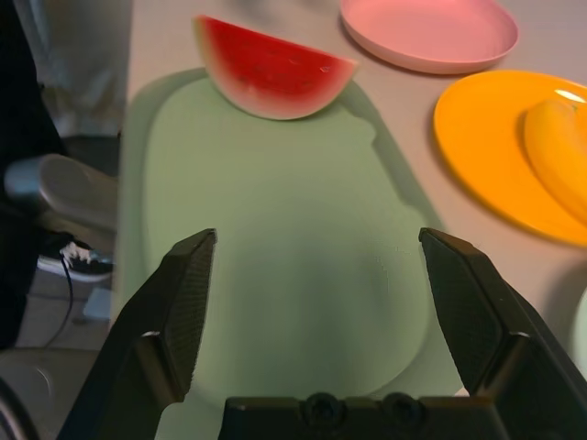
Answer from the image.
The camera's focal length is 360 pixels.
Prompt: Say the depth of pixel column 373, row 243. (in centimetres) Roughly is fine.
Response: 24 centimetres

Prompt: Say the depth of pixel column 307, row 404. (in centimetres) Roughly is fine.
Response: 6 centimetres

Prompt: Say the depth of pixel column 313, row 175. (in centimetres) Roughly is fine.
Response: 27 centimetres

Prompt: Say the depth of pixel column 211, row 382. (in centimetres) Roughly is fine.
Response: 19 centimetres

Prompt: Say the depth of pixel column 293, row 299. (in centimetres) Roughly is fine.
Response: 21 centimetres

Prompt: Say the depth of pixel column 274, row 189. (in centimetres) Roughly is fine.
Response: 26 centimetres

